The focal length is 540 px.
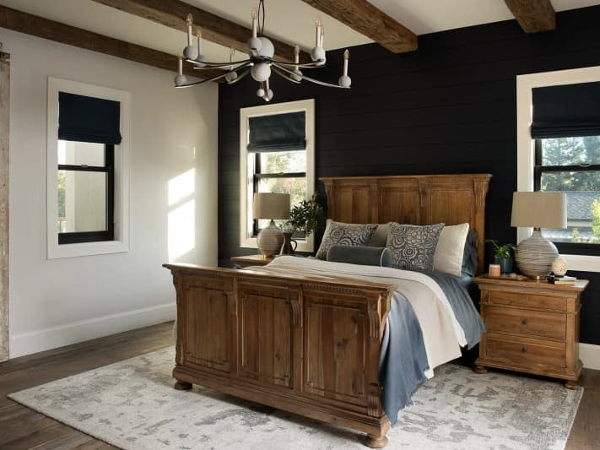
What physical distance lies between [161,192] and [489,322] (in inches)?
144

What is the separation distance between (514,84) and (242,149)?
10.2ft

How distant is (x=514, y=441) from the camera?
304 centimetres

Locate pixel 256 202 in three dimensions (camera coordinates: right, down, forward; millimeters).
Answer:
(-446, -236, 5575)

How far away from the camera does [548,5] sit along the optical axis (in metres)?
4.01

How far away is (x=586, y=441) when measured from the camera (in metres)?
3.07

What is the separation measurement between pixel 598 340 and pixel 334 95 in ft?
11.0

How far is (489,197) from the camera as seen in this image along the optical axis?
15.8 ft

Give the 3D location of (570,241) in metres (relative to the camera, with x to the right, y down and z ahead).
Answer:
(2.26, 0.13, 4.55)

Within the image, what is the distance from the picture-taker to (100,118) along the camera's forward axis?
5.31 metres

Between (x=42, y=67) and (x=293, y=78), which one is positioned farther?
(x=42, y=67)

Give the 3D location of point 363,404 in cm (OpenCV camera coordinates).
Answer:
(36, 101, 304)

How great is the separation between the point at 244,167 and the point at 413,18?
2.63 metres

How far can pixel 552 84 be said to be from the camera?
4504 millimetres

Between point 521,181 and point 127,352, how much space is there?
3.74 meters

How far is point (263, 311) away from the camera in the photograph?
11.3 feet

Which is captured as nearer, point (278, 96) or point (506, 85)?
point (506, 85)

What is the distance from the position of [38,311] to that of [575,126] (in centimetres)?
486

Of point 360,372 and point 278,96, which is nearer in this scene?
point 360,372

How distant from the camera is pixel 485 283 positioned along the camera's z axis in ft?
13.9

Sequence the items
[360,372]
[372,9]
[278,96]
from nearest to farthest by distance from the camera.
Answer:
1. [360,372]
2. [372,9]
3. [278,96]

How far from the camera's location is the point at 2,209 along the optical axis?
14.8 ft

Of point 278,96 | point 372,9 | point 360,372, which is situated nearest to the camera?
point 360,372
